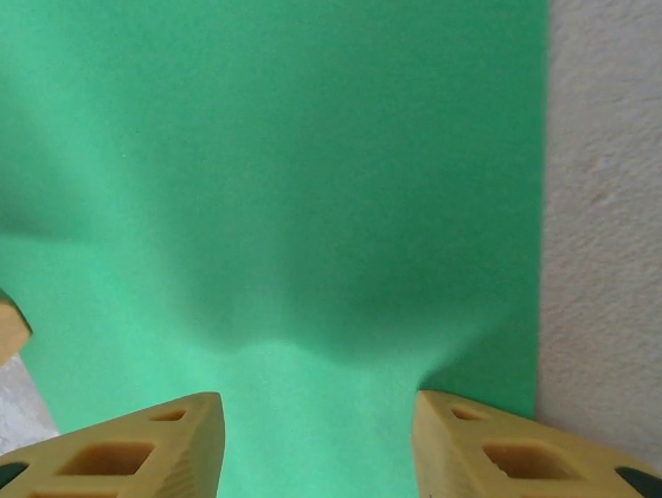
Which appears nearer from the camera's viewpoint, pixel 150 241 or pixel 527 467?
pixel 527 467

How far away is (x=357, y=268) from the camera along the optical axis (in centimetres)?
8.4

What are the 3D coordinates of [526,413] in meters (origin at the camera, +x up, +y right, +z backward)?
(-0.029, 0.034, -0.082)

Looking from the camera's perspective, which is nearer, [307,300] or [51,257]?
[307,300]

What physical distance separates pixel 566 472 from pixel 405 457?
0.041 metres

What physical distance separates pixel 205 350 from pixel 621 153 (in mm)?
100

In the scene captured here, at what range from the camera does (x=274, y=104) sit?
0.078m

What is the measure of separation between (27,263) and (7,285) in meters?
0.025

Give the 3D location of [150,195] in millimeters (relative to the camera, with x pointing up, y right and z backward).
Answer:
(12, -41, -104)

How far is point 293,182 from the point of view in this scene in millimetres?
83

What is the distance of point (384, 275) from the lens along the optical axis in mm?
82

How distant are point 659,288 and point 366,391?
0.056 meters

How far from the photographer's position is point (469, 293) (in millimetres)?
76

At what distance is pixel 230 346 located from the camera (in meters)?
0.114

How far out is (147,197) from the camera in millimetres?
104

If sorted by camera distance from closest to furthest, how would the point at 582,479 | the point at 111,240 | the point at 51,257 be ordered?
the point at 582,479 → the point at 111,240 → the point at 51,257

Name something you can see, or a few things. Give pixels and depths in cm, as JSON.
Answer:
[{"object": "sheet", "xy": [274, 140], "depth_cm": 8.2}]

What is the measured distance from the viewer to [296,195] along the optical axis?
0.084 m
